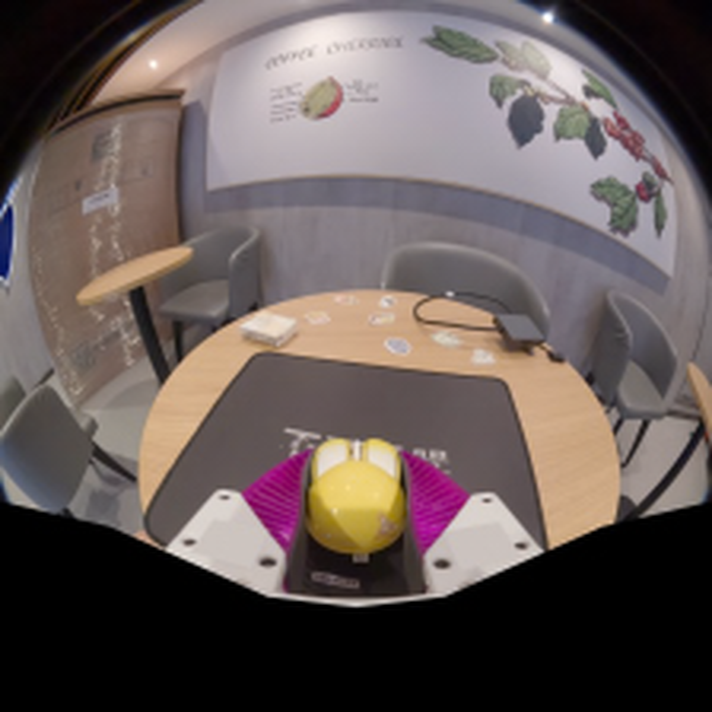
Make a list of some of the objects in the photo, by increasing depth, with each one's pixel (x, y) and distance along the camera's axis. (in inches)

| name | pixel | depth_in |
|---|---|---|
| black desk mat | [281, 405] | 10.0 |
| sticker | [481, 357] | 13.5 |
| white small box | [268, 328] | 13.6 |
| black electronic device | [516, 328] | 13.9 |
| sticker | [395, 344] | 14.2 |
| sticker | [446, 338] | 15.0 |
| sticker | [383, 319] | 16.6 |
| gray chair | [437, 268] | 41.2 |
| gray chair | [220, 284] | 60.3 |

